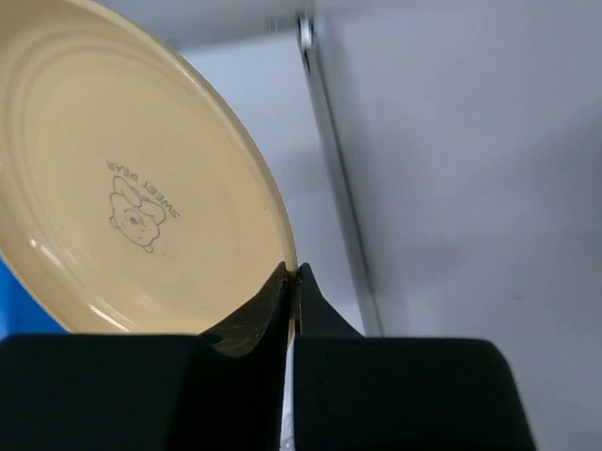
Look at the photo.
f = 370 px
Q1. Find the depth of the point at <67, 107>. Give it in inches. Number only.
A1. 6.3

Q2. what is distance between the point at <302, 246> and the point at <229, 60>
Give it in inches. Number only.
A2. 11.0

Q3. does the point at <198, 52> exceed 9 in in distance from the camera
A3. Yes.

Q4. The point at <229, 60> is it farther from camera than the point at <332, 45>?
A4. Yes.

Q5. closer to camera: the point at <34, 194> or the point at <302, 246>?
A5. point at <34, 194>

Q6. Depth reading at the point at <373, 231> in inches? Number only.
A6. 16.6

